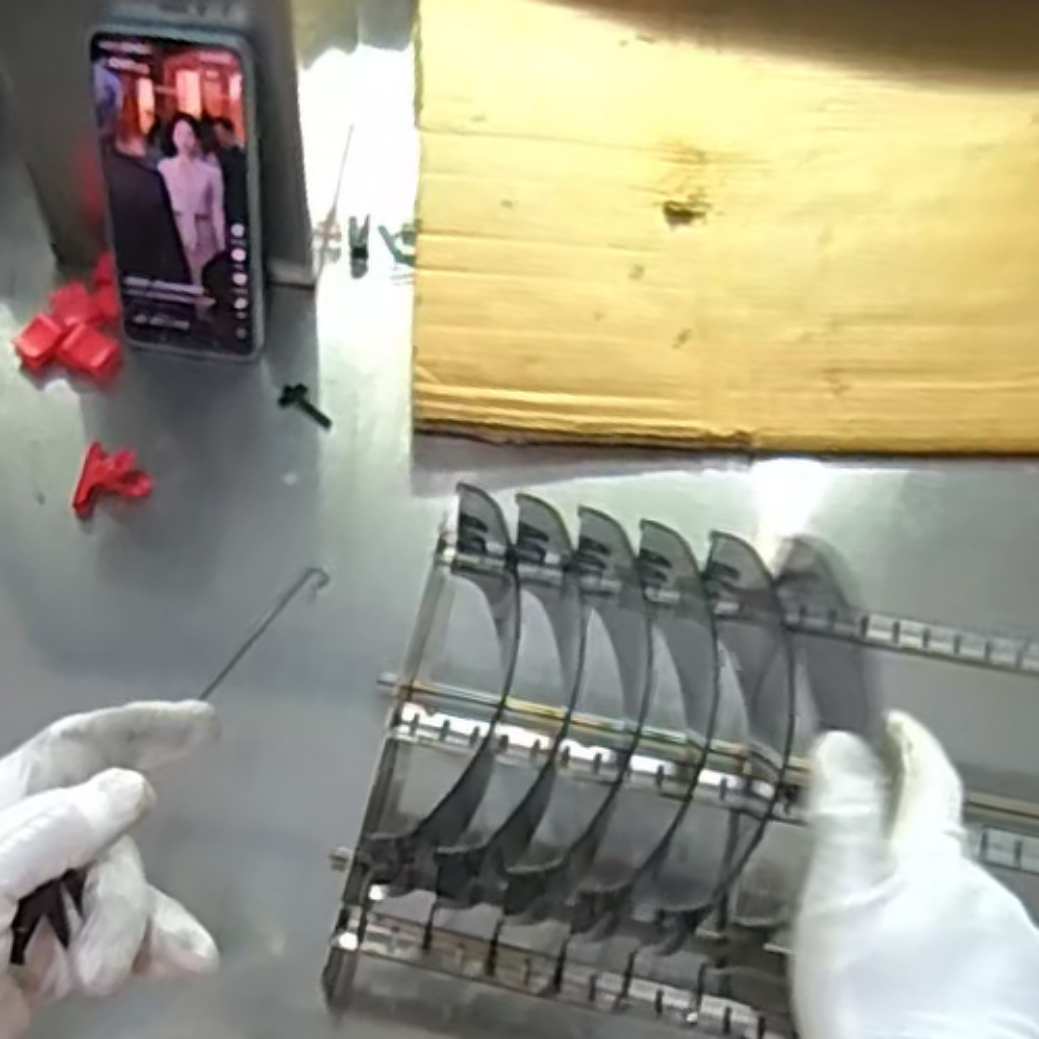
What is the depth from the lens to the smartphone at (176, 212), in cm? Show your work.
Edge pixels: (171, 28), (187, 350)
True span across the view ~ 15.8 cm
Apparent span = sqrt((187 - 171)**2 + (350 - 28)**2) = 322 px
Focal length ~ 1230 px
Depth = focal length * true span / apparent span = 1230 * 15.8 / 322 = 60.4 cm
